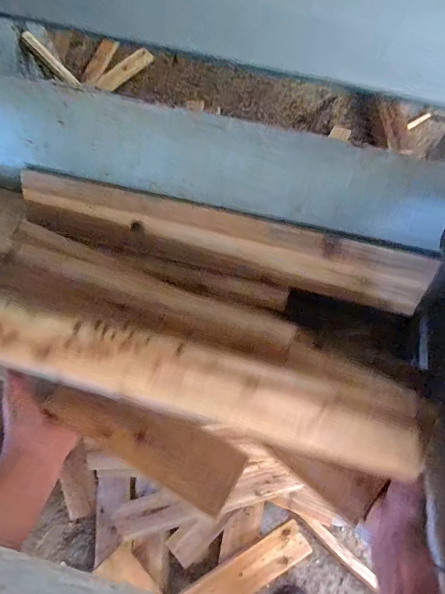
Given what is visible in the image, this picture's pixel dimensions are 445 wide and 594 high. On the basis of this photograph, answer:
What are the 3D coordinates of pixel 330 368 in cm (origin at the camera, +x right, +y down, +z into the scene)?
(11.3, 7.5, 37.4)

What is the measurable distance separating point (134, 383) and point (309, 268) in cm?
23.4

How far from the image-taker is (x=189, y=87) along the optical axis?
116.0 cm

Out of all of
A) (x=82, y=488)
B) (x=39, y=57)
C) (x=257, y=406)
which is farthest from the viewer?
(x=82, y=488)

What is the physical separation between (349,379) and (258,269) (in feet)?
0.550

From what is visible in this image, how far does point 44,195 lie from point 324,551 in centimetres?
86.6

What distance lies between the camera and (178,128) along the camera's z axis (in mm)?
340

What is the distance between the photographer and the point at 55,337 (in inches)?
14.38

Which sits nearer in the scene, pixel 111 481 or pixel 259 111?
pixel 111 481

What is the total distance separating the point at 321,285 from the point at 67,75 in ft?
2.294

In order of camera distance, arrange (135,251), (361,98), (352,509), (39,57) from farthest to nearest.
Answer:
(361,98), (39,57), (135,251), (352,509)

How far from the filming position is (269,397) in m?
0.329

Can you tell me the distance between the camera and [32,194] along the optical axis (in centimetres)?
47.5

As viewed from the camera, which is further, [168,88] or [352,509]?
[168,88]

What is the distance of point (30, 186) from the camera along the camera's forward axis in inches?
18.55

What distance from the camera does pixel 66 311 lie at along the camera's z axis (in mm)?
387

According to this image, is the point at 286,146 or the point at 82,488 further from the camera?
the point at 82,488

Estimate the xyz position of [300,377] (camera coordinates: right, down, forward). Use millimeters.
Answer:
(76, 78, 348)

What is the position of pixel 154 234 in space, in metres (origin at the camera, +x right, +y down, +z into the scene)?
(-0.083, -0.076, 0.459)

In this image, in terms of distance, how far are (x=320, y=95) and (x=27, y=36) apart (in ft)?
2.578

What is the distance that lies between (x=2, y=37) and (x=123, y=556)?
95.5cm

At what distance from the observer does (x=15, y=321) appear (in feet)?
1.220

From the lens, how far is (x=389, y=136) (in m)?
1.007
